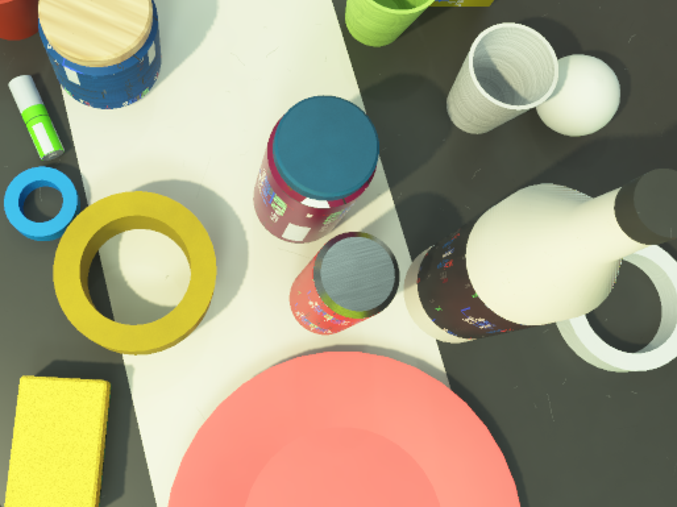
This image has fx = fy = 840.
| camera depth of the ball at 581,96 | 64 cm |
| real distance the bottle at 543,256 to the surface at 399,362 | 21 cm |
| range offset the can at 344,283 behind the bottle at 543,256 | 7 cm |
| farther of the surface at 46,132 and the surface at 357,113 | the surface at 46,132 |
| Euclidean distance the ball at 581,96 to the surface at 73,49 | 37 cm |
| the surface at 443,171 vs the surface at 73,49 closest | the surface at 73,49 |
